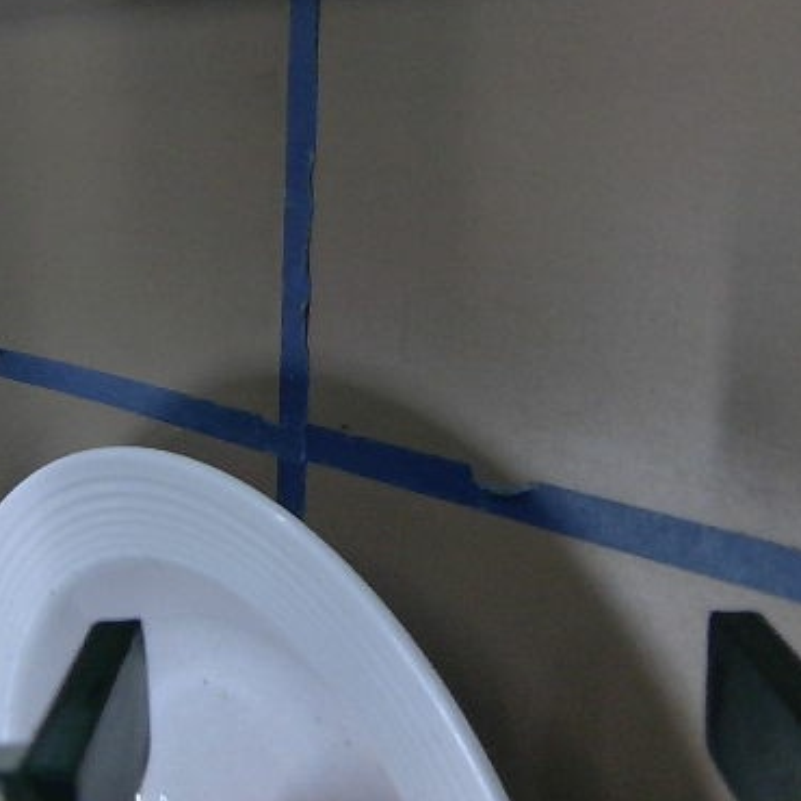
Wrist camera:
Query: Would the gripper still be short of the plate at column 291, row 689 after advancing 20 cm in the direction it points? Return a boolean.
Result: false
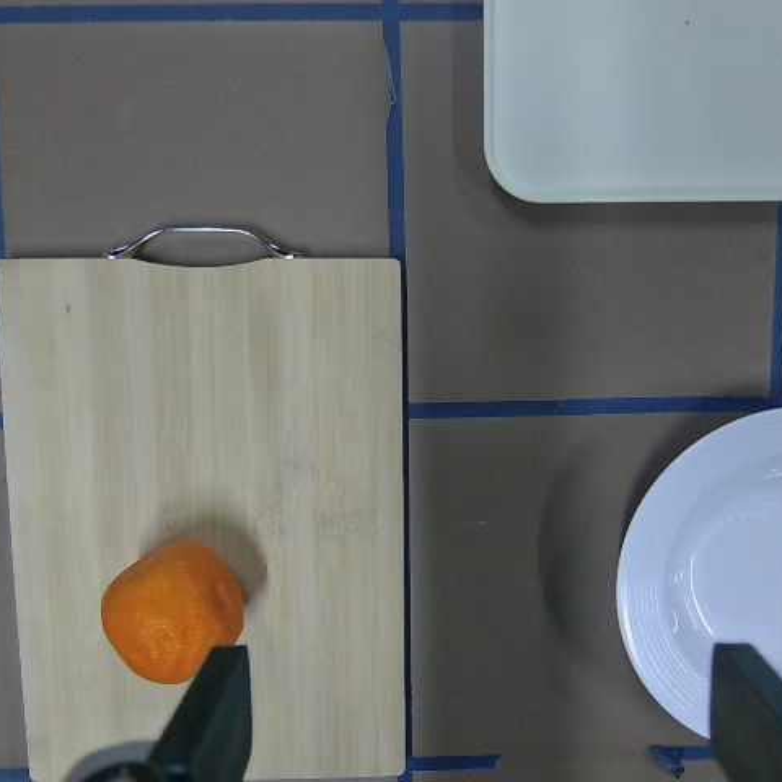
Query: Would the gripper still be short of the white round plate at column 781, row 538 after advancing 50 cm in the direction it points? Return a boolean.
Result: false
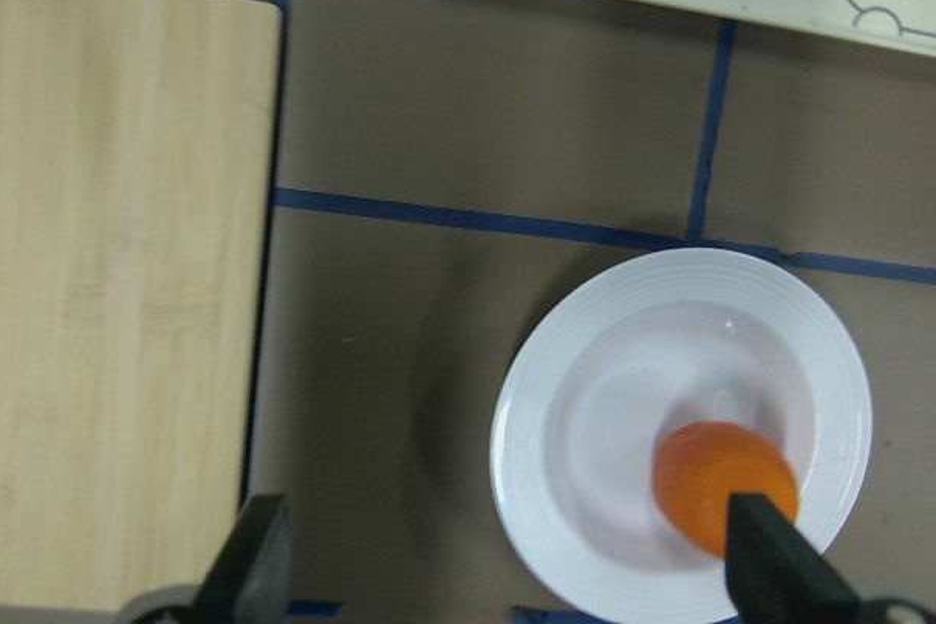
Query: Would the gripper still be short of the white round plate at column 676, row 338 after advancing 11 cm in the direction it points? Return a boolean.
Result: true
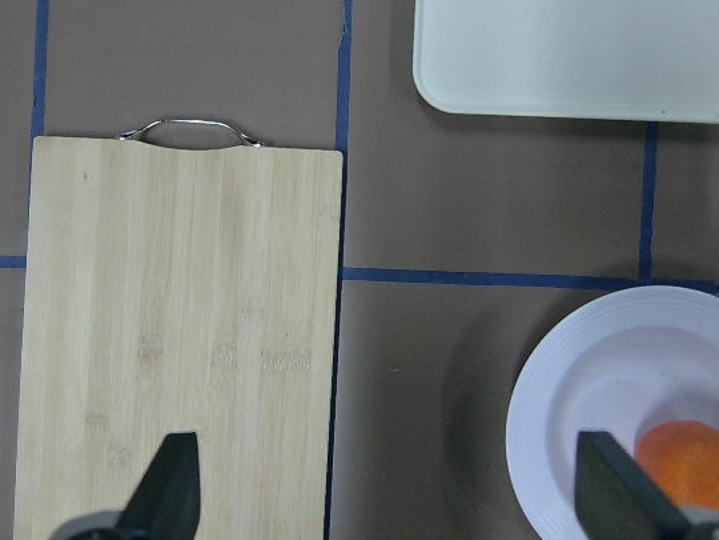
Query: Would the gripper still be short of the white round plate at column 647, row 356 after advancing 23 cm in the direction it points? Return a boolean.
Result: true
